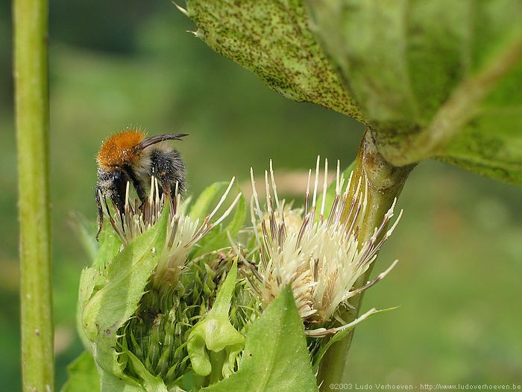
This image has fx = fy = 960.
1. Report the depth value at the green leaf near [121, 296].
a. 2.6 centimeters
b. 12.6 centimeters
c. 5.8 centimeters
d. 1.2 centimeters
b
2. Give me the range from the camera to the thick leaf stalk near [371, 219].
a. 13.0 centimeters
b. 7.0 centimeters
a
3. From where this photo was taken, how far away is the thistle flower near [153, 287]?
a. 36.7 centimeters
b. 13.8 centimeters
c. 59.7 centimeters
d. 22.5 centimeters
b
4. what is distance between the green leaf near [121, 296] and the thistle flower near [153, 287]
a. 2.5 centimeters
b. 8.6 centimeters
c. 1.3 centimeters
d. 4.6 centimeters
c
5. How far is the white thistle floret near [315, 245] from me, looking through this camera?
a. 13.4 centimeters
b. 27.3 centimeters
a
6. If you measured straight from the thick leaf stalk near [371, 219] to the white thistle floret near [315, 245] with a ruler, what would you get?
0.9 centimeters
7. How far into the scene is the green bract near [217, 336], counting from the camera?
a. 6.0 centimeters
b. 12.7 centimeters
b
